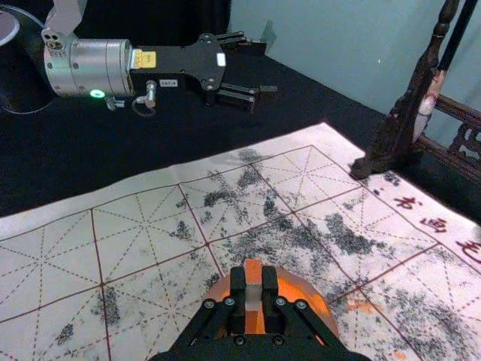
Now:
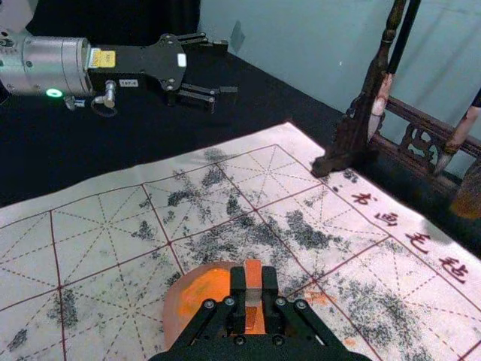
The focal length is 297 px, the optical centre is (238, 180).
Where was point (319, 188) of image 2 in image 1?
[358, 191]
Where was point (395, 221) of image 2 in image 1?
[444, 227]
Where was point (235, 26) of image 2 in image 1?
[266, 26]
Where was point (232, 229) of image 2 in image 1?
[270, 232]
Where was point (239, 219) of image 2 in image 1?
[277, 222]
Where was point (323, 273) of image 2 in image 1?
[367, 280]
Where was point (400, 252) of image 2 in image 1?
[451, 261]
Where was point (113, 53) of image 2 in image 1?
[153, 53]
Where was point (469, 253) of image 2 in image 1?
out of view
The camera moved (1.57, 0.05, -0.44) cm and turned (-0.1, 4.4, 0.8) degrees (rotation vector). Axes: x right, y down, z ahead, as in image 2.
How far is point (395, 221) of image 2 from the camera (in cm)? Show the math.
In image 1: (444, 227)
Lens distortion: small
Without the rotation = (444, 227) rotated by (0.1, -4.4, -0.8) degrees = (412, 222)
Shift in x = 412 - 395 = 17 px
Pixels from centre = 412 - 238 = 174 px
Depth = (focal length · move right - pixels from centre · move ahead) / shift = (297 · 1.57 - 174 · (-0.44)) / 17 = (466.29 - (-76.56)) / 17 = 542.85 / 17 = 31.9 cm
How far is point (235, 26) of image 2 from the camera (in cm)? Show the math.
In image 1: (266, 26)
Lens distortion: small
Without the rotation = (266, 26) rotated by (0.1, -4.4, -0.8) degrees = (241, 26)
Shift in x = 241 - 235 = 6 px, too small to triangulate
Depth ≈ 71.7 cm
